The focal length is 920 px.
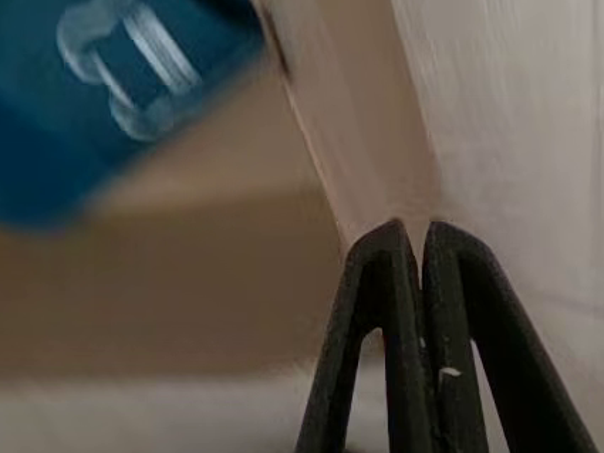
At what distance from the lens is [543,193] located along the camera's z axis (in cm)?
44.6

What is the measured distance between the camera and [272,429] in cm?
62.8

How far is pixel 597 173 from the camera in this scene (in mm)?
431

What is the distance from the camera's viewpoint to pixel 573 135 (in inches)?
16.60
